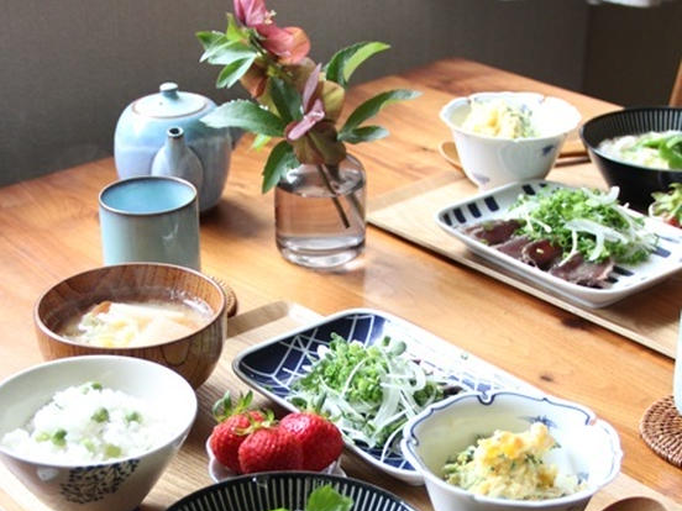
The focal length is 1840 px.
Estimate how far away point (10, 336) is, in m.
1.287
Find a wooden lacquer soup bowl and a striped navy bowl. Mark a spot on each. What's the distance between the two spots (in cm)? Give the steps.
Wooden lacquer soup bowl: at (136, 291), depth ~ 120.4 cm
Striped navy bowl: at (267, 499), depth ~ 101.0 cm
Gap in the image plane ~ 15.2 cm
Depth gap = 120.4 - 101.0 = 19.4 cm
Distance = sqrt(gap in the image plane**2 + depth gap**2) = sqrt(15.2**2 + 19.4**2) = 24.6 cm
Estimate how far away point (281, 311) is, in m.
1.303
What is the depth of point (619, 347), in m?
1.253
